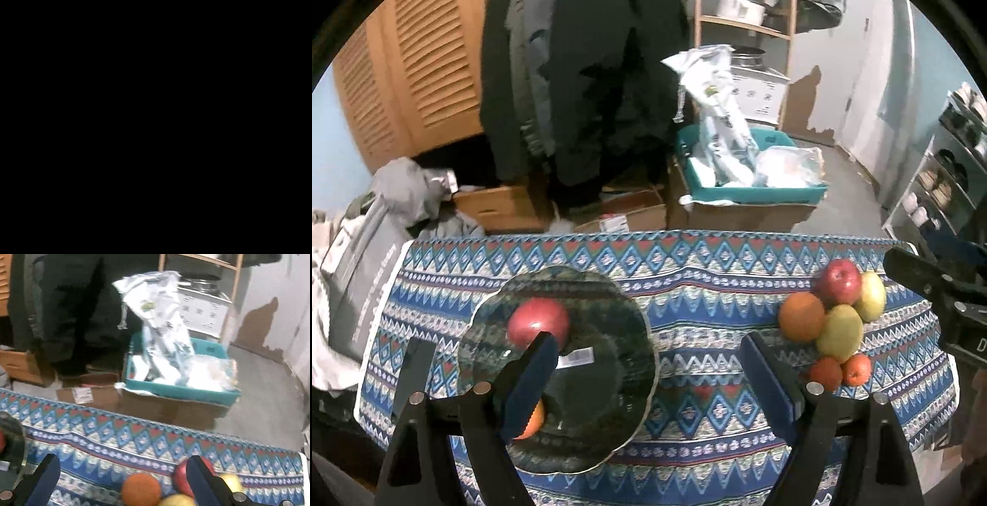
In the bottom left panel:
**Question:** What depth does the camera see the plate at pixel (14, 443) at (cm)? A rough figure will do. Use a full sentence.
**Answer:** Relative to the camera, the plate at pixel (14, 443) sits at a depth of 30 cm.

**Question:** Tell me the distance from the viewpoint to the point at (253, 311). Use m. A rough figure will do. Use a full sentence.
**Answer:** The z-distance from the camera to the point at (253, 311) is 1.39 m.

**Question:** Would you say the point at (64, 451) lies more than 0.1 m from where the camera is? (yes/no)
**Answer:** Yes

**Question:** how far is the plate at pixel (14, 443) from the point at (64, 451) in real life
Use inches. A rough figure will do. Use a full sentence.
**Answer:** The vector from the point at (64, 451) to the plate at pixel (14, 443) has a length of 5 in.

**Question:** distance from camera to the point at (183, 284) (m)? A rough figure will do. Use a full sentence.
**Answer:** The range from the camera to the point at (183, 284) is 0.73 m.

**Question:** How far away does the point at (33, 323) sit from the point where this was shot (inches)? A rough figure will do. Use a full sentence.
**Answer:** From the viewpoint of this photo, the point at (33, 323) is 21 in away.

